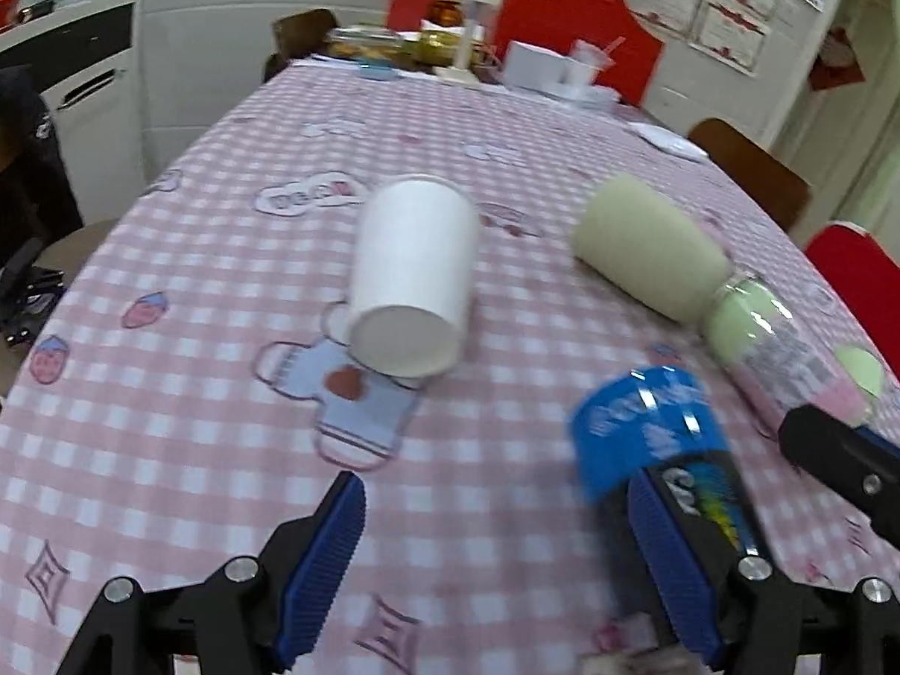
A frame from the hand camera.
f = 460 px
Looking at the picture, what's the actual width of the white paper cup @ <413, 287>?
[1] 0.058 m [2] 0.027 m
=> [1] 0.058 m
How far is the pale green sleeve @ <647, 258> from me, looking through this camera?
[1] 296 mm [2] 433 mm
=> [1] 296 mm
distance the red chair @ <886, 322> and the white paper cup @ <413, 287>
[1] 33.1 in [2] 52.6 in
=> [1] 33.1 in
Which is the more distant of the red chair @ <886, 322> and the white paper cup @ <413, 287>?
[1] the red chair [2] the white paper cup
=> [1] the red chair
